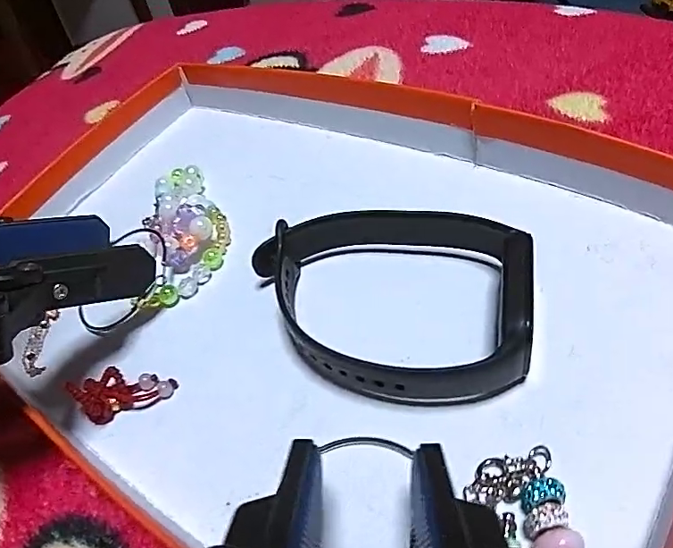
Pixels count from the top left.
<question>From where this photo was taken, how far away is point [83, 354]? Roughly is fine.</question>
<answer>0.20 m, roughly.</answer>
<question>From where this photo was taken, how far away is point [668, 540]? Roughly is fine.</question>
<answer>0.10 m, roughly.</answer>
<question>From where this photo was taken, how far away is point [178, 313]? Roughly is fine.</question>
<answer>0.20 m, roughly.</answer>
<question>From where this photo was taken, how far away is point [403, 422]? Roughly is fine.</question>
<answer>0.16 m, roughly.</answer>
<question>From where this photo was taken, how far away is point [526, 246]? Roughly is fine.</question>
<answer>0.16 m, roughly.</answer>
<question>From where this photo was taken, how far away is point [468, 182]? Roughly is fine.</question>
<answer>0.22 m, roughly.</answer>
